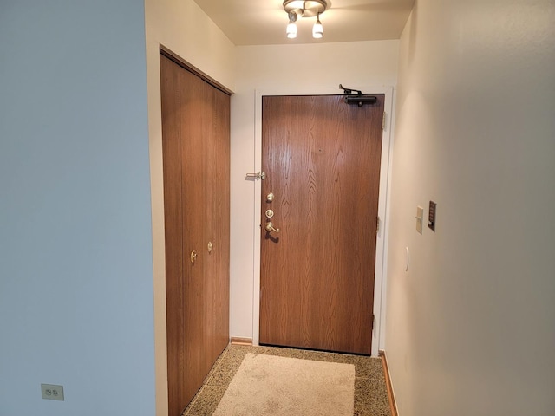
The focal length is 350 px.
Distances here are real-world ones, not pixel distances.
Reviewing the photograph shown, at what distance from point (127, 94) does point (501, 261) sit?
4.85ft

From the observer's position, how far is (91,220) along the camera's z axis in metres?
1.60

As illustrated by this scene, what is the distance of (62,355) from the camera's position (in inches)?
66.6

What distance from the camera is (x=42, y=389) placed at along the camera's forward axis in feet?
5.67

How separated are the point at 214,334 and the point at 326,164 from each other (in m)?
1.48

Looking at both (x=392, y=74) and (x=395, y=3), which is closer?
(x=395, y=3)

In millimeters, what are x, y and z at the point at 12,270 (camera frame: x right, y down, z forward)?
(-1271, 302, 1688)

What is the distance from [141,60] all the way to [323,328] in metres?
2.23

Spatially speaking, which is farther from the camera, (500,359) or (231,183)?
(231,183)

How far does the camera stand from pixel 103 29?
58.6 inches

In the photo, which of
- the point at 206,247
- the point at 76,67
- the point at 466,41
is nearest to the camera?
the point at 466,41

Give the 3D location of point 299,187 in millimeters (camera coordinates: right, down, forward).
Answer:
(168, -154, 2666)

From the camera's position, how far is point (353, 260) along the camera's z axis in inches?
105

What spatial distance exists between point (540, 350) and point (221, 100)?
231 cm

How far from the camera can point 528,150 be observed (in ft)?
2.11

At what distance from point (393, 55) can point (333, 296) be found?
182cm

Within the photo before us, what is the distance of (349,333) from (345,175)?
1225mm

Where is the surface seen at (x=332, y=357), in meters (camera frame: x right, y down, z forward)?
(0.42, 1.15, 2.70)

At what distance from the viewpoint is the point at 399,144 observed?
90.0 inches

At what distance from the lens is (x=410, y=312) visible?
1.71 m

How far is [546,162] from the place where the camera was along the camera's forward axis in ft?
1.93

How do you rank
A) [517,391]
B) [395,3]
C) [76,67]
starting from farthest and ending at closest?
[395,3] → [76,67] → [517,391]
